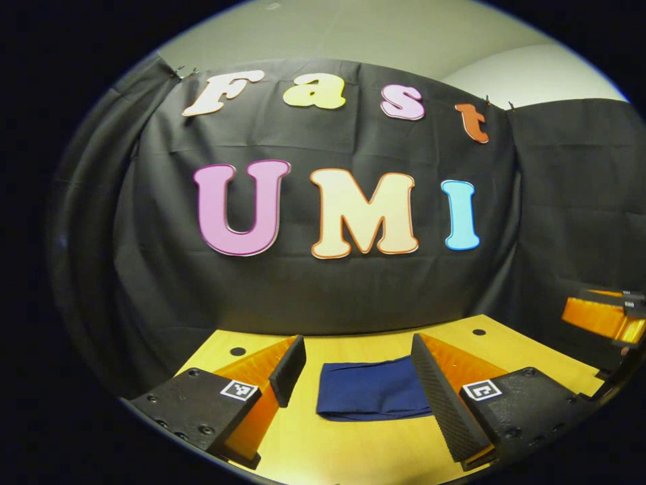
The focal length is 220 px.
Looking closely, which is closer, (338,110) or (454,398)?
(454,398)

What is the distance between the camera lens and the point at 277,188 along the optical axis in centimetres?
47.2

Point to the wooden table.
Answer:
[361, 444]

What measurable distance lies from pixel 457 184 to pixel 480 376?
0.605 meters

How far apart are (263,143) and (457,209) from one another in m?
0.554

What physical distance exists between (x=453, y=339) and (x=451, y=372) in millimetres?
624

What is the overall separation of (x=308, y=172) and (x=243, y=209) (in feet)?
0.582

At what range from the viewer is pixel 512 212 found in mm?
532

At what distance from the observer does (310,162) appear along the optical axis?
46.8 centimetres

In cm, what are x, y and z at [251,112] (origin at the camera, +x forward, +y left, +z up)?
(41.6, 19.2, 35.5)

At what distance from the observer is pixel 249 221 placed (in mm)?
486

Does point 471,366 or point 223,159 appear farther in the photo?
point 223,159

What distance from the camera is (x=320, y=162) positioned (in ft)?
1.539

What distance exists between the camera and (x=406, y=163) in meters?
0.494

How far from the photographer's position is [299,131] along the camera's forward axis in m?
0.447

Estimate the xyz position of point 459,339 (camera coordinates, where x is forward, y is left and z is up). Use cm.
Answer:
(50.4, -41.0, -34.9)

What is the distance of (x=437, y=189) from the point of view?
1.659 ft

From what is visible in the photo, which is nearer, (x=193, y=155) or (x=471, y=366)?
(x=471, y=366)
